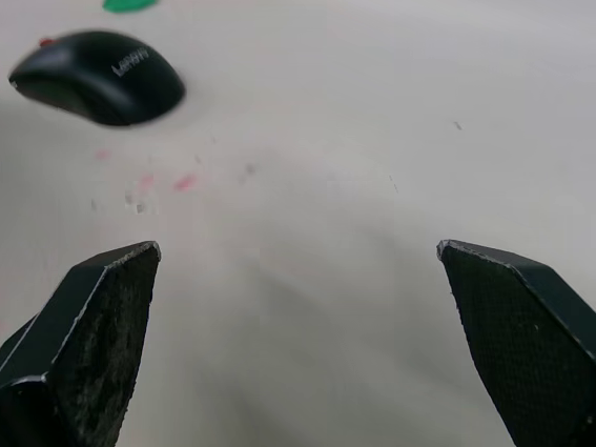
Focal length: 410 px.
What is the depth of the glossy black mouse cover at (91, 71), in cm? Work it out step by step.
Physical size ≈ 8.9 cm
Edge pixels: (35, 51), (176, 103)
Size in pixels = √((176 − 35)² + (103 − 51)²) = 150 px
Depth = focal length × physical size / size in pixels = 410 × 8.9 / 150 = 24.3 cm
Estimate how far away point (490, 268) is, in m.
0.080
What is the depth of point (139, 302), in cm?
8.7
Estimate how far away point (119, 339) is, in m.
0.074
